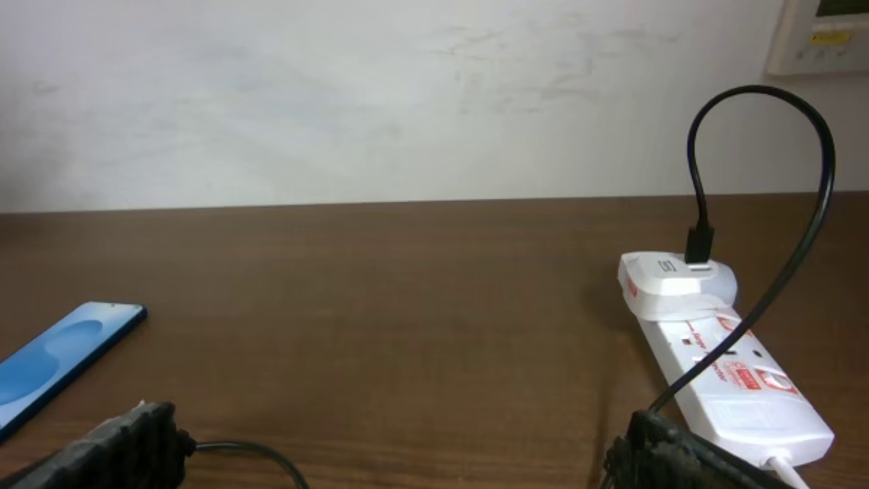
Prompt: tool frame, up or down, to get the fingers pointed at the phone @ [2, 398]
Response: down

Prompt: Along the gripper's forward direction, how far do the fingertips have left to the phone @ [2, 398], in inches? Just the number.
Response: 7.8

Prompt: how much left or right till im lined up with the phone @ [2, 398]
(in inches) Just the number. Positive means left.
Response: 11.9

